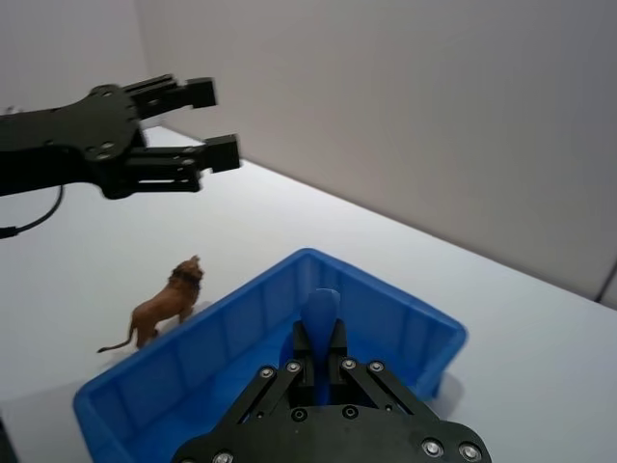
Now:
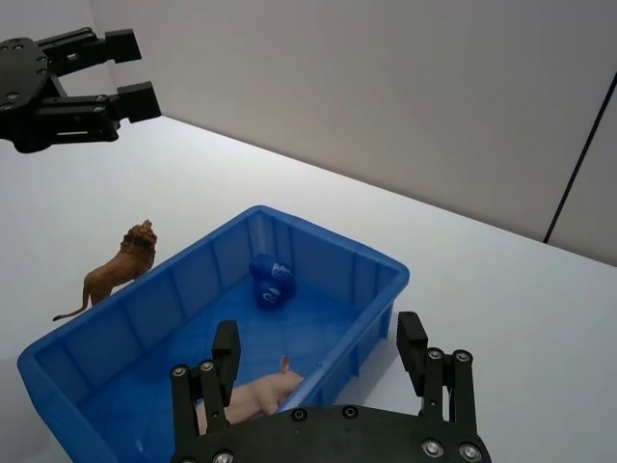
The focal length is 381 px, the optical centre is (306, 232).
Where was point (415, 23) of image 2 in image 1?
[473, 75]
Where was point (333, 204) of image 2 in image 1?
[375, 247]
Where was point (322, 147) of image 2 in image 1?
[365, 187]
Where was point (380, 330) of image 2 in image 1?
[432, 390]
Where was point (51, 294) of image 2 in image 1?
[96, 322]
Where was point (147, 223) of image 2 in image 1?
[196, 258]
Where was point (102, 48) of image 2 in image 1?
[182, 95]
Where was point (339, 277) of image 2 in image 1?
[389, 328]
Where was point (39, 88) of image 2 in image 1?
[130, 137]
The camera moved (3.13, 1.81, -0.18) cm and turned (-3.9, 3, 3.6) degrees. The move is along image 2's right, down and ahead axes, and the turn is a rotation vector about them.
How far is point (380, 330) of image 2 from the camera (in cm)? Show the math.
In image 1: (432, 390)
Lens distortion: small
With the camera's turn undone = (432, 390) rotated by (3.9, -3, -3.6) degrees = (416, 351)
Disparity in x = 416 − 380 = 36 px
Pixels from centre = 416 − 306 = 110 px
Depth = (focal length × move right − pixels from centre × move ahead) ÷ disparity = (381 × 3.13 − 110 × (-0.18)) ÷ 36 = (1192.53 − (-19.8)) ÷ 36 = 1212.33 ÷ 36 = 33.7 cm
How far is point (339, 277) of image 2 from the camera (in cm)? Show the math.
In image 1: (389, 328)
Lens distortion: small
With the camera's turn undone = (389, 328) rotated by (3.9, -3, -3.6) degrees = (372, 295)
Disparity in x = 372 − 339 = 33 px
Pixels from centre = 372 − 306 = 66 px
Depth = (focal length × move right − pixels from centre × move ahead) ÷ disparity = (381 × 3.13 − 66 × (-0.18)) ÷ 33 = (1192.53 − (-11.88)) ÷ 33 = 1204.41 ÷ 33 = 36.5 cm
